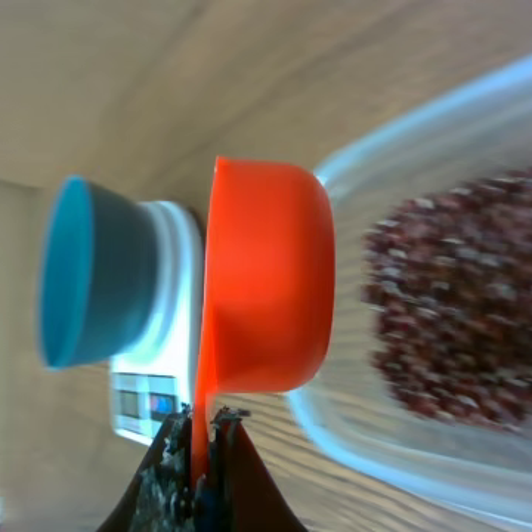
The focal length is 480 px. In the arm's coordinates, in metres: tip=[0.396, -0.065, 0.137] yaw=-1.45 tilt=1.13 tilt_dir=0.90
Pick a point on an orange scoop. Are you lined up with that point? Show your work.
Orange scoop: pixel (269, 234)
Where the gripper would land if lowered straight down: (513, 424)
Error right in the picture ≈ 0.008 m, after correcting for the viewing angle (in raw pixels, the point is left of the landing spot)
Error up in the picture ≈ 0.042 m
Picture right, in the arm's axes = (cos(yaw), sin(yaw)) = (cos(-1.45), sin(-1.45)) = (0.121, -0.993)
Picture up, in the arm's axes = (-sin(yaw), cos(yaw)) = (0.993, 0.121)
Move = error right × picture right + error up × picture up = 0.008 × (0.121, -0.993) + 0.042 × (0.993, 0.121) = (0.043, -0.003) m
Goal = tip + move = (0.396, -0.065) + (0.043, -0.003) = (0.439, -0.068) m
Distance to move = √(0.043² + (-0.003)²) = 0.043 m
Lined up (within 0.02 m)? 0.043 ≥ 0.02, so no
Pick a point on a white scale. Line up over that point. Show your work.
White scale: pixel (154, 367)
Where the gripper would land if lowered straight down: (513, 424)
Error right in the picture ≈ -0.299 m
Error up in the picture ≈ 0.033 m
Picture right, in the arm's axes = (cos(yaw), sin(yaw)) = (cos(-1.45), sin(-1.45)) = (0.121, -0.993)
Picture up, in the arm's axes = (-sin(yaw), cos(yaw)) = (0.993, 0.121)
Move = error right × picture right + error up × picture up = -0.299 × (0.121, -0.993) + 0.033 × (0.993, 0.121) = (-0.003, 0.301) m
Goal = tip + move = (0.396, -0.065) + (-0.003, 0.301) = (0.393, 0.236) m
Distance to move = √((-0.003)² + 0.301²) = 0.301 m
Lined up already (within 0.02 m)? 0.301 ≥ 0.02, so no
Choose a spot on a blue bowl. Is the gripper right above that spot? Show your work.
Blue bowl: pixel (98, 272)
Where the gripper would land if lowered straight down: (513, 424)
Error right in the picture ≈ -0.243 m
Error up in the picture ≈ 0.095 m
Picture right, in the arm's axes = (cos(yaw), sin(yaw)) = (cos(-1.45), sin(-1.45)) = (0.121, -0.993)
Picture up, in the arm's axes = (-sin(yaw), cos(yaw)) = (0.993, 0.121)
Move = error right × picture right + error up × picture up = -0.243 × (0.121, -0.993) + 0.095 × (0.993, 0.121) = (0.065, 0.253) m
Goal = tip + move = (0.396, -0.065) + (0.065, 0.253) = (0.461, 0.188) m
Distance to move = √(0.065² + 0.253²) = 0.261 m
Lined up (within 0.02 m)? 0.261 ≥ 0.02, so no
